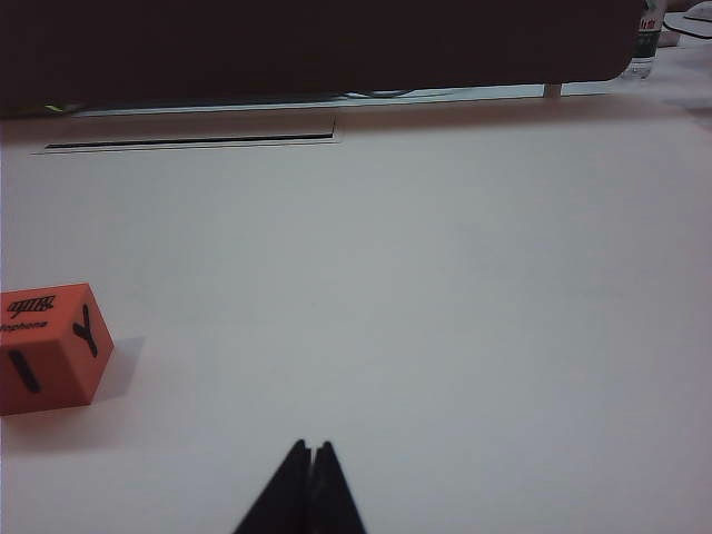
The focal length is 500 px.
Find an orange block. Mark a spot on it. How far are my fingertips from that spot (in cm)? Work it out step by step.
Where the fingertips would meet: pixel (315, 462), depth: about 9.6 cm
Orange block: pixel (51, 346), depth: about 26.4 cm
Ahead = object depth - fingertip depth = 26.4 - 9.6 = 16.8 cm
Right of the fingertips: about -15.2 cm
Down from the fingertips: about 0.5 cm
Distance = sqrt(ahead^2 + right^2 + down^2) = sqrt(16.8^2 + (-15.2)^2 + 0.5^2) = 22.7 cm
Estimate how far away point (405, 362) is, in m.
0.306
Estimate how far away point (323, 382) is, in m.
0.295
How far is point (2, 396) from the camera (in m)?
0.276
